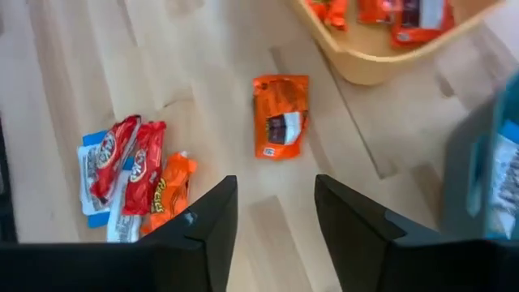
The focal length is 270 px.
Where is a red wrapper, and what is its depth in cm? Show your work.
Position in the image: (147, 169)
Opposite edges: (136, 214), (155, 123)
Apparent span = sqrt((155 - 136)^2 + (214 - 123)^2) = 93 px
True span ≈ 8.7 cm
Depth = focal length * true span / apparent span = 270 * 8.7 / 93 = 25.3 cm
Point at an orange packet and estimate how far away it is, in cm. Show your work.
Position in the image: (280, 89)
Opposite edges: (280, 75), (280, 159)
Apparent span = 159 - 75 = 84 px
True span ≈ 7.8 cm
Depth = focal length * true span / apparent span = 270 * 7.8 / 84 = 25.1 cm
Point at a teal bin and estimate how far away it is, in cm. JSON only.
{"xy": [471, 144], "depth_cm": 16.5}
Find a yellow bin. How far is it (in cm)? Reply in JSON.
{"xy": [362, 57], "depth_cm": 16.2}
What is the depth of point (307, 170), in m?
0.236
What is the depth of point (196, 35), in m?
0.279
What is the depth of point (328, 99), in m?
0.242
